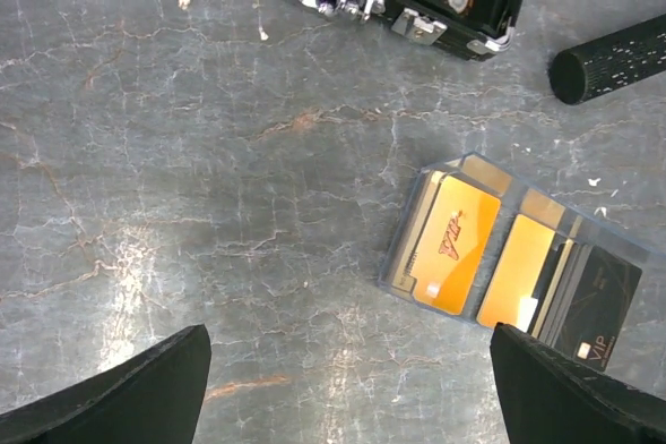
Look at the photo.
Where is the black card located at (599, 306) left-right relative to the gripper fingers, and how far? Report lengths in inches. 7.3 in to the right
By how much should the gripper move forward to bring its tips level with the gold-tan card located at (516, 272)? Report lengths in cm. 15.0 cm
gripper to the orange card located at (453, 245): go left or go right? right
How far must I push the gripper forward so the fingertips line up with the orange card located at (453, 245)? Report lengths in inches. 5.7 in
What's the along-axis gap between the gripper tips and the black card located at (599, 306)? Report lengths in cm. 13.1 cm
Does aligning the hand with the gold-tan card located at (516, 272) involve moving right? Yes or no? yes
